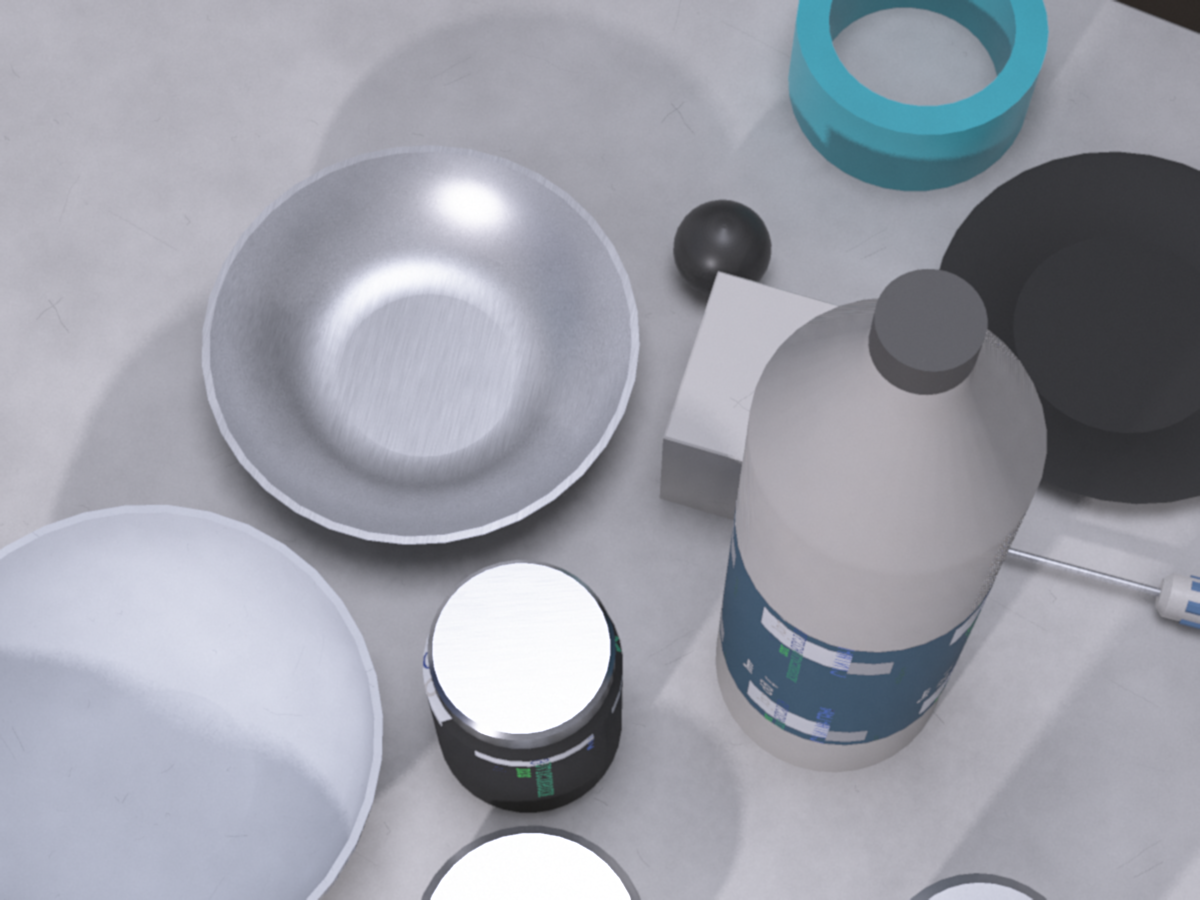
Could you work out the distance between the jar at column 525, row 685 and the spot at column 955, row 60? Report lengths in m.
About 0.368 meters.
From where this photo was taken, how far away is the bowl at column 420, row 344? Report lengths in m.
Roughly 0.970 meters from the viewpoint.
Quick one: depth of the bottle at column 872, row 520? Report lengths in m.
Approximately 0.681 meters.
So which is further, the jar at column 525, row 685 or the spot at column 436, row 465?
It's the spot at column 436, row 465.
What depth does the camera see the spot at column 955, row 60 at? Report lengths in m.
1.024 meters from the camera.
